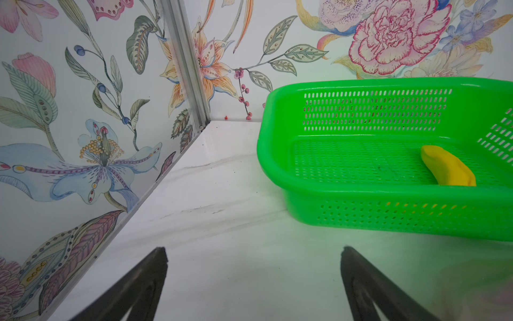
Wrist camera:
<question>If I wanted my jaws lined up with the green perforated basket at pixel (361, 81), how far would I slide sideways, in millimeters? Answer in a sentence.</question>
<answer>The sideways correction needed to align the end effector with the green perforated basket at pixel (361, 81) is 199 millimeters to the right.</answer>
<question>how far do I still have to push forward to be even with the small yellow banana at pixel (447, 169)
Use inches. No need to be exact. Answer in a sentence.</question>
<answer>Only counting the approach direction, the small yellow banana at pixel (447, 169) is forward of the fingertip plane by 5 inches.</answer>
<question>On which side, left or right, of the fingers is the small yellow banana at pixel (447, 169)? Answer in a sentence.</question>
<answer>For alignment with the small yellow banana at pixel (447, 169), the direction of travel is right.</answer>
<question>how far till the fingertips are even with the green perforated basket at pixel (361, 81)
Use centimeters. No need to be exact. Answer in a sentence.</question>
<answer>Counting only the direction the gripper points, the green perforated basket at pixel (361, 81) is ahead of the jaw tips by 28 centimeters.</answer>
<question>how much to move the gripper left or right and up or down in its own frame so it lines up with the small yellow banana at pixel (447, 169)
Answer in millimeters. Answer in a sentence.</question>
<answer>The gripper should go 255 millimeters to the right and 32 millimeters down.</answer>
